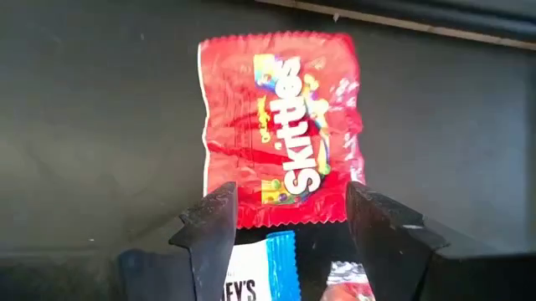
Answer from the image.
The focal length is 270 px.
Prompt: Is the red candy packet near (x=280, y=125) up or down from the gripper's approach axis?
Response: up

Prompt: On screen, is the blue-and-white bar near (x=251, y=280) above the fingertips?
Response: no

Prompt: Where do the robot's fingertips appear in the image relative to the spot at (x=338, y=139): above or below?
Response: below

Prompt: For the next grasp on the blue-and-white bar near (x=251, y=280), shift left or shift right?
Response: left

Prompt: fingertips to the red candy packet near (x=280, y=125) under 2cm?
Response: no

